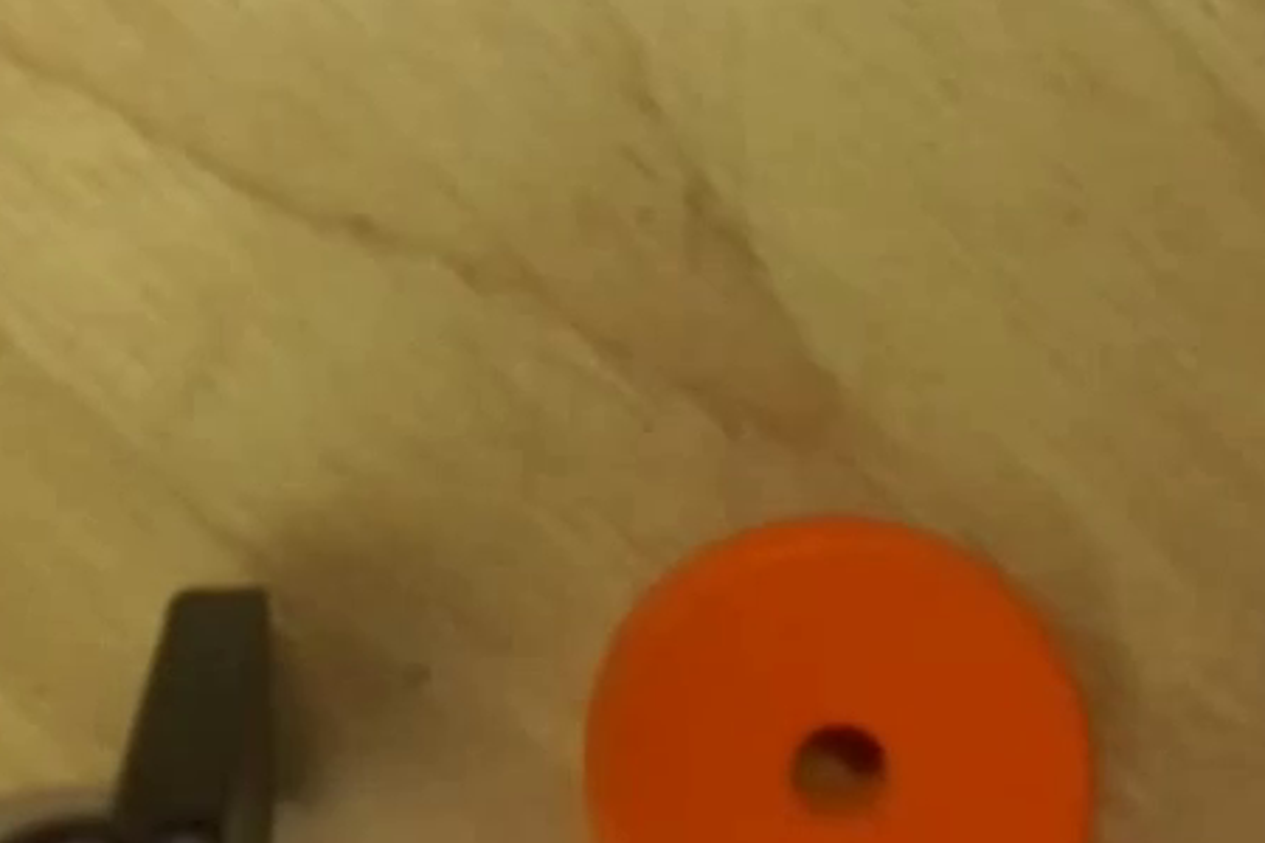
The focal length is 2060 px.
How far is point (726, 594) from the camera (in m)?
0.150
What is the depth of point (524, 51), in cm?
15.5
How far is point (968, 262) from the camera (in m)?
0.154
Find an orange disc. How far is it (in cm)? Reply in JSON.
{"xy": [836, 743], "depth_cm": 15.5}
